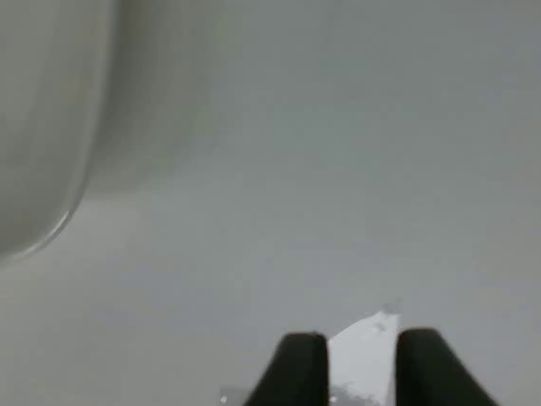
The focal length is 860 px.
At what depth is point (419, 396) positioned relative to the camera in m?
0.095

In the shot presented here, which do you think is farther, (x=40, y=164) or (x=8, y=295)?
(x=8, y=295)

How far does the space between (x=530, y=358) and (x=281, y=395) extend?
0.124 metres

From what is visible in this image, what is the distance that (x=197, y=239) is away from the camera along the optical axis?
0.226 metres

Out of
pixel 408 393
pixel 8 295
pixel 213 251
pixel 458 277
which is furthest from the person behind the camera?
pixel 8 295

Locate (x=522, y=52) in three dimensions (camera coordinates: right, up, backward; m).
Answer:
(0.056, 0.033, -0.187)

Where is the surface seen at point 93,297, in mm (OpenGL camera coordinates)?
(-48, -26, -242)

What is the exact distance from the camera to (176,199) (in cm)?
22.5

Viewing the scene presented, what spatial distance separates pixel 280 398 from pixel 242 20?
5.08 inches

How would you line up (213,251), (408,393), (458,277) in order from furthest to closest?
(213,251)
(458,277)
(408,393)

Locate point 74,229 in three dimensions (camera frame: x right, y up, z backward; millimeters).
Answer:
(-53, -7, -237)

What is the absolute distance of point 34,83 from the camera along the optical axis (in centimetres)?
22.6

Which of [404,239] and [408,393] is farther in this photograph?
[404,239]

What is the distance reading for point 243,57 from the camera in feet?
0.686

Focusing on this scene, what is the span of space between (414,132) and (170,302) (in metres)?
0.082

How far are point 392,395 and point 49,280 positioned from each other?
100 millimetres

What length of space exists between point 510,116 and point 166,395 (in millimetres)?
121

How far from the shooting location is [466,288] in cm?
20.5

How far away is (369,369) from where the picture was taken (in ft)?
0.719

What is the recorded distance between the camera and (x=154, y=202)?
0.227 meters

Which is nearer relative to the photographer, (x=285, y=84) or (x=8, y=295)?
(x=285, y=84)

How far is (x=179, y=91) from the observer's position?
0.217 meters

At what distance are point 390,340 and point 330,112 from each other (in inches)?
2.32
